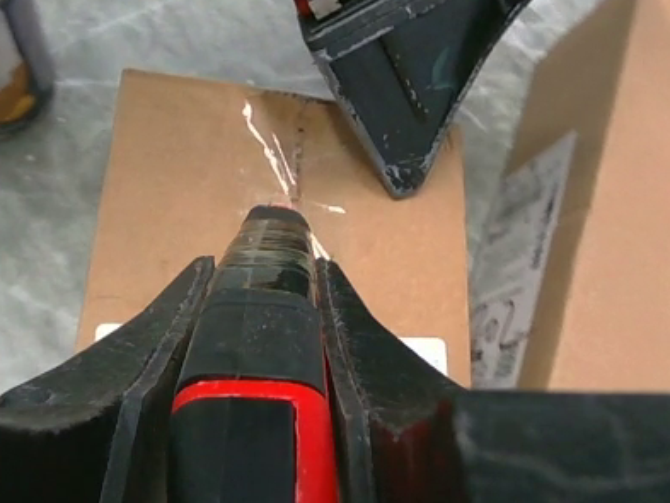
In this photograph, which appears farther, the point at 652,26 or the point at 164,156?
the point at 652,26

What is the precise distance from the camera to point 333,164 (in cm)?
26.7

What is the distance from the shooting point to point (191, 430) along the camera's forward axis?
8.0 cm

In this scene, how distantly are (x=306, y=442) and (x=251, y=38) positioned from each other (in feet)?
1.10

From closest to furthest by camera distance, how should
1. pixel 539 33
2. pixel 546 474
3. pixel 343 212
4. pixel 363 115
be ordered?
pixel 546 474 → pixel 363 115 → pixel 343 212 → pixel 539 33

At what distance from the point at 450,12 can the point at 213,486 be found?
0.620 feet

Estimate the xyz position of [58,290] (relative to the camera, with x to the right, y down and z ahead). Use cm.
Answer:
(-13.5, 1.9, 32.2)

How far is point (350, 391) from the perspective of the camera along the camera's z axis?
82 millimetres

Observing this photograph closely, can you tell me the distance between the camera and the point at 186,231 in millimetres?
247

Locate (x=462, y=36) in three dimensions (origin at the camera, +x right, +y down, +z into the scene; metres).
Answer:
(0.044, -0.074, 0.228)

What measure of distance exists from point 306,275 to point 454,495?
8.9cm

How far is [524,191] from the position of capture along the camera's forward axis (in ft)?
1.17

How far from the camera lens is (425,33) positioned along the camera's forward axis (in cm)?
22.5

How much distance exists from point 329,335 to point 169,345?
0.078ft

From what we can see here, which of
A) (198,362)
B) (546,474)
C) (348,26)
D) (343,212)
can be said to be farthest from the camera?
(343,212)

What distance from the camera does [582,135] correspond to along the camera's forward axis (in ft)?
1.04

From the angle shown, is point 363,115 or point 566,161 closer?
point 363,115

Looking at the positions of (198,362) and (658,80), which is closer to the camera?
(198,362)

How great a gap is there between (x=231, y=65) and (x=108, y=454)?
0.34 m

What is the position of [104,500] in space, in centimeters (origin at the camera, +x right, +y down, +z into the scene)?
(-2.1, 2.3, 6.2)

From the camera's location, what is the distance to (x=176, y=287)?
0.13 meters

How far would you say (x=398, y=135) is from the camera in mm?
249
